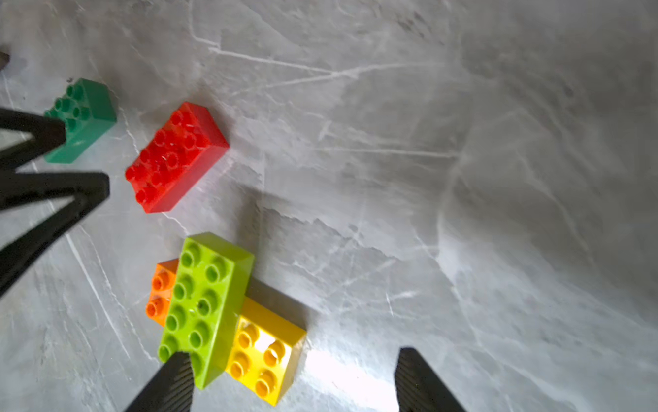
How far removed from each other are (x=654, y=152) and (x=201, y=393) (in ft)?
0.820

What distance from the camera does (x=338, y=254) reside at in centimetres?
17.8

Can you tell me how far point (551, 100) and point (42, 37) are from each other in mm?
368

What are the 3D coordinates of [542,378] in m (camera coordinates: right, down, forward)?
(0.085, 0.064, 0.153)

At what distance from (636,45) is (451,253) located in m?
0.099

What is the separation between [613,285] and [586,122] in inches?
2.32

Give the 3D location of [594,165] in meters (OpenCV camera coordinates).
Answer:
(0.101, -0.016, 0.143)

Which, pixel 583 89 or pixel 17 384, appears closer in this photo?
pixel 583 89

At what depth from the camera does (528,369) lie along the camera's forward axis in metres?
0.155

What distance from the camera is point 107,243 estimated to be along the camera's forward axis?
0.767 feet

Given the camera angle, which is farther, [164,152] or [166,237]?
[166,237]

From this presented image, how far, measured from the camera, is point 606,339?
146 millimetres

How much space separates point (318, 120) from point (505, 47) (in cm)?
8.7

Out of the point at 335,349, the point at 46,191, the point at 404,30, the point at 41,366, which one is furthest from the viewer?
the point at 41,366

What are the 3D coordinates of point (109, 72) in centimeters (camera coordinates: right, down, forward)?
(-16.7, -9.4, 22.5)

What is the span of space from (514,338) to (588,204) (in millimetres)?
58

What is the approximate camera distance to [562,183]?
14.6 centimetres

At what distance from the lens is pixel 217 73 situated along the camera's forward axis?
0.195m

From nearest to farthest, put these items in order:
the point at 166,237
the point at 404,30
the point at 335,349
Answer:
the point at 404,30
the point at 335,349
the point at 166,237

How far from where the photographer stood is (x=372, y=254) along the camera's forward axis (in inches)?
6.76

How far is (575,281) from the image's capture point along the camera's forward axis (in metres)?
0.148

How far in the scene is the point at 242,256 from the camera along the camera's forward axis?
0.536 feet

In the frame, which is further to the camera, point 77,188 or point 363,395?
point 363,395
